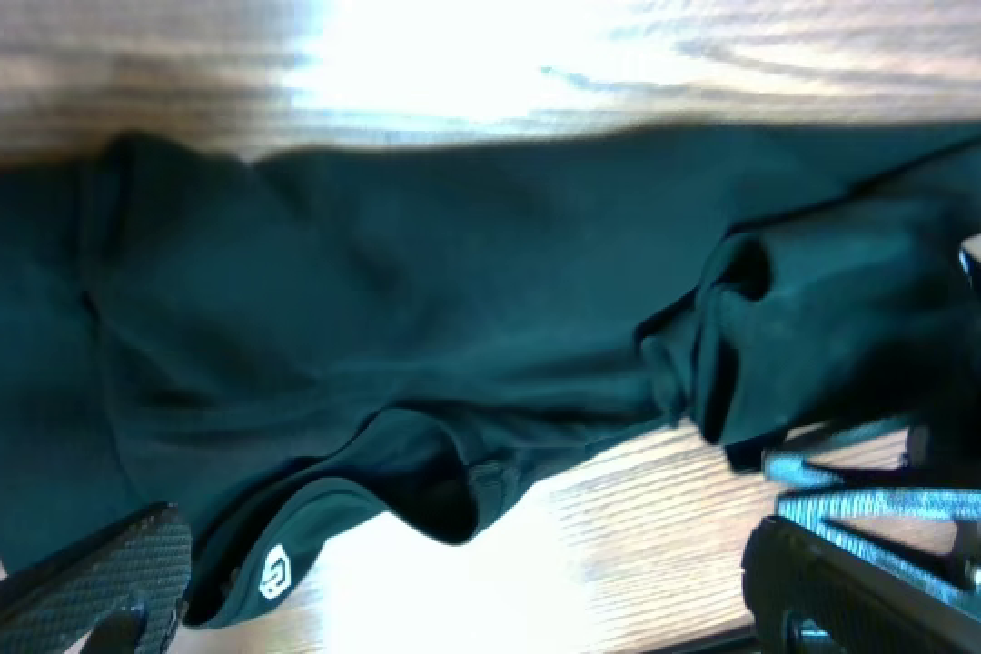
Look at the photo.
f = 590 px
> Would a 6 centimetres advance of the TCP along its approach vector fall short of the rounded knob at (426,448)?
not visible
